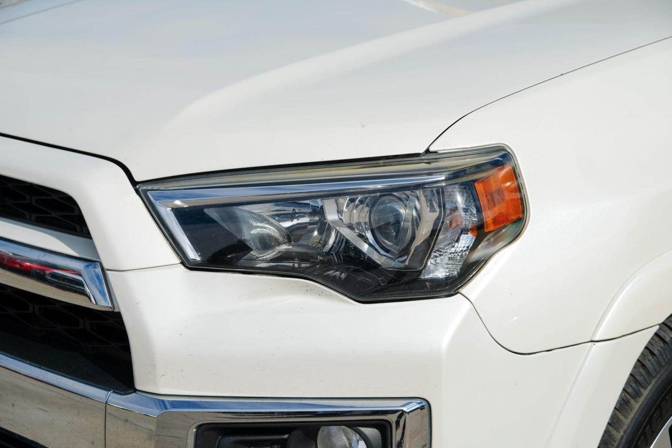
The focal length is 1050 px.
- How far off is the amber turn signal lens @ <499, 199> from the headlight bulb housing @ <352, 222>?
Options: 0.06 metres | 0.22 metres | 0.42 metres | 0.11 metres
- 0.22 metres
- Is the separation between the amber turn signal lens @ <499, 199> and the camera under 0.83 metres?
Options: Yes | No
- No
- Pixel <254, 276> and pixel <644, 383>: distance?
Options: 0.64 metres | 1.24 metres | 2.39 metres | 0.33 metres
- 0.64 metres
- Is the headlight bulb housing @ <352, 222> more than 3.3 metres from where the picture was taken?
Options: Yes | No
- No
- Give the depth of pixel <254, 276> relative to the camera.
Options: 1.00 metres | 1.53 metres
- 1.53 metres
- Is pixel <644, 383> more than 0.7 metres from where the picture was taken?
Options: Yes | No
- Yes
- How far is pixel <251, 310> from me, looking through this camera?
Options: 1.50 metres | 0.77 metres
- 1.50 metres
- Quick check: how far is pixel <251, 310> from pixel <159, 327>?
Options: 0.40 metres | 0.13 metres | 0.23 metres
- 0.13 metres
